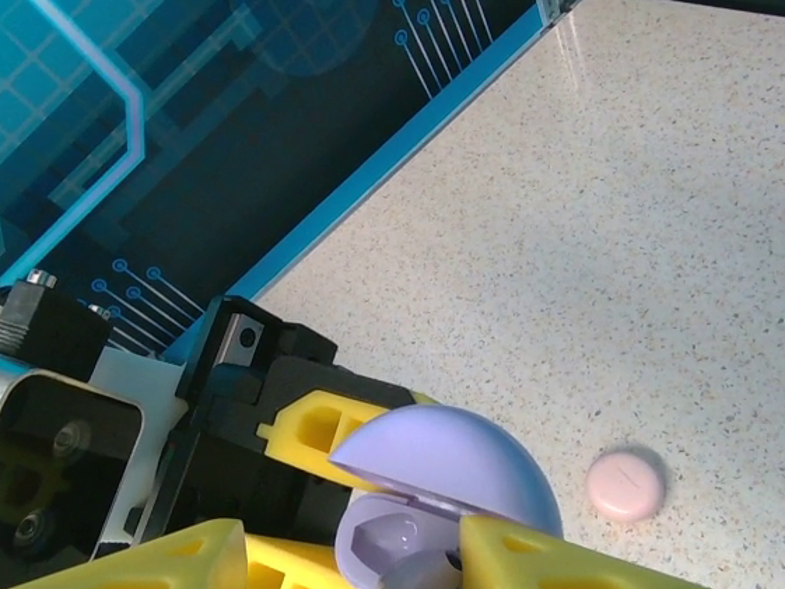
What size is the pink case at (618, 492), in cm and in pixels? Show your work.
Physical span ~ 4.7 cm
Endpoints: (600, 512), (648, 463)
Span in pixels = sqrt((648 - 600)**2 + (512 - 463)**2) = 69 px
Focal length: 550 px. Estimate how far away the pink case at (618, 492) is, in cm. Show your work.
Depth = focal length * physical span / span in pixels = 550 * 4.7 / 69 = 37.5 cm
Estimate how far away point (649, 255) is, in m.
0.470
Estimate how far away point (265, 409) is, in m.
0.138
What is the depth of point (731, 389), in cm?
38.9
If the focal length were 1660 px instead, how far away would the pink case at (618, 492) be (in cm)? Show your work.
Depth = focal length * physical span / span in pixels = 1660 * 4.7 / 69 = 113.1 cm
